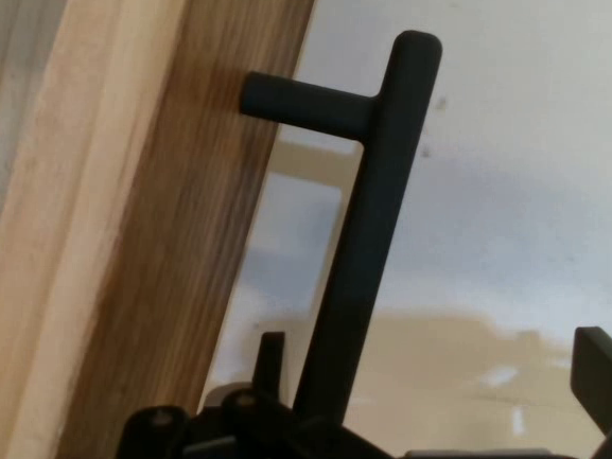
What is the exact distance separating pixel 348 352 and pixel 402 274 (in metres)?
0.09

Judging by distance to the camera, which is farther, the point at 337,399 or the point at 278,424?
the point at 337,399

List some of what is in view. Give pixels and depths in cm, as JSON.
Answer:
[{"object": "black handle", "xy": [368, 226], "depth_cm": 16.0}]

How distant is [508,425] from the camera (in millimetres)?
232

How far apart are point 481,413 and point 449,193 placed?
0.08 m

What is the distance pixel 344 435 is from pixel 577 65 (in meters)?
0.20

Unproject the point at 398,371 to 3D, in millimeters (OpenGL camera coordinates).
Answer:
(35, -54, -243)

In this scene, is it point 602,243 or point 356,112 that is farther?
point 602,243

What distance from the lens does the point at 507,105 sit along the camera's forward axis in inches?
9.81

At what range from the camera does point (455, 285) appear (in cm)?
24.3

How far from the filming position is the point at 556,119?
24.5 centimetres

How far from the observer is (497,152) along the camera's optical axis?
247 millimetres

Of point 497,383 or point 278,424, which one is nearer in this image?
point 278,424

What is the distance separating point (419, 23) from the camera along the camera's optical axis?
10.27 inches

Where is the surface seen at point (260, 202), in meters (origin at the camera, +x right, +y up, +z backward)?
(-0.019, 0.011, -0.262)

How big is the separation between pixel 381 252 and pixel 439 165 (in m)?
0.10

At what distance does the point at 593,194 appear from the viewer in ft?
0.78

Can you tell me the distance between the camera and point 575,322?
0.764 feet
